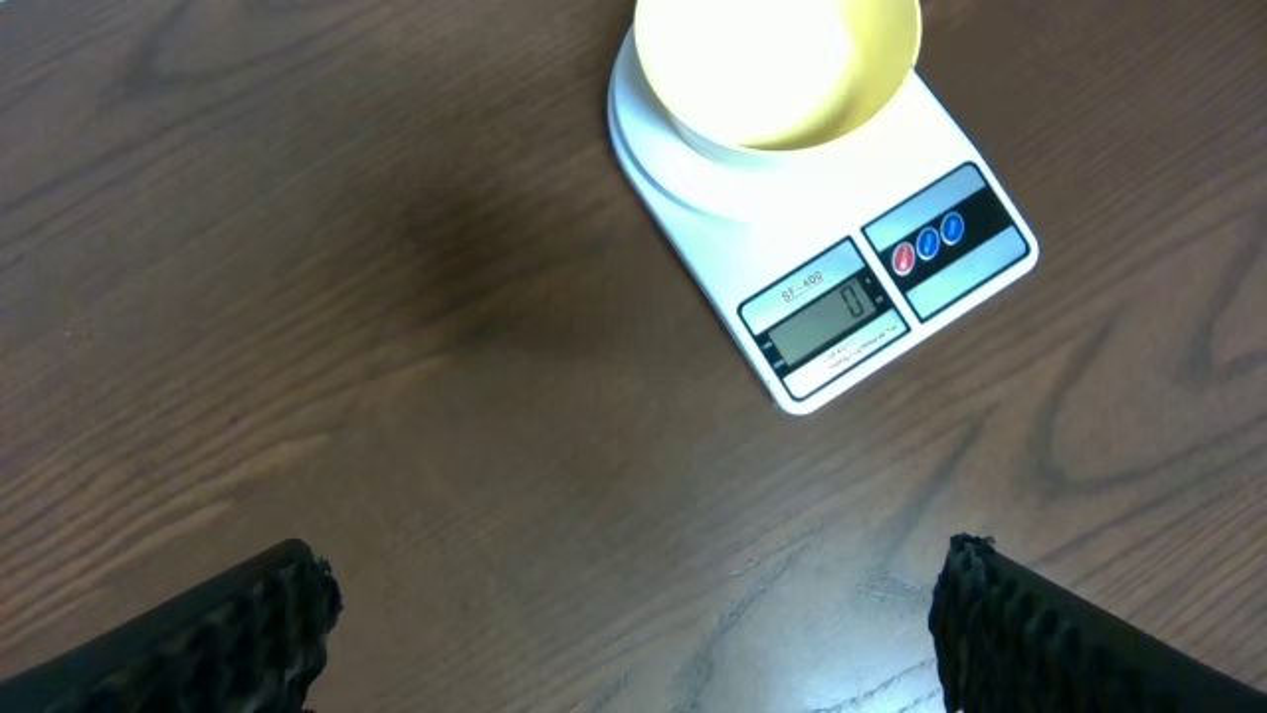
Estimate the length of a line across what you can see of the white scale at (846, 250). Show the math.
Real size ≈ 15.2 cm
Edge pixels: (679, 253), (928, 87)
Size in pixels = √((928 − 679)² + (253 − 87)²) = 299 px
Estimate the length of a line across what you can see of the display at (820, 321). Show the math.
Real size ≈ 5.1 cm
Edge pixels: (779, 349), (865, 293)
Size in pixels = √((865 − 779)² + (349 − 293)²) = 103 px
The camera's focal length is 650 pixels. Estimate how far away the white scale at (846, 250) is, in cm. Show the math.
Depth = focal length × real size / size in pixels = 650 × 15.2 / 299 = 33.0 cm
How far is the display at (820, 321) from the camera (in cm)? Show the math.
Depth = focal length × real size / size in pixels = 650 × 5.1 / 103 = 32.2 cm
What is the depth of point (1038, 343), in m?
0.320
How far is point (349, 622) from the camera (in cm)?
31.2
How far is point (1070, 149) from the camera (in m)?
0.338
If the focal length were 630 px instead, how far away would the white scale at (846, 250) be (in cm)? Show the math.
Depth = focal length × real size / size in pixels = 630 × 15.2 / 299 = 32.0 cm
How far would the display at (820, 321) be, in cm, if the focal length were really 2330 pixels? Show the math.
Depth = focal length × real size / size in pixels = 2330 × 5.1 / 103 = 115.4 cm
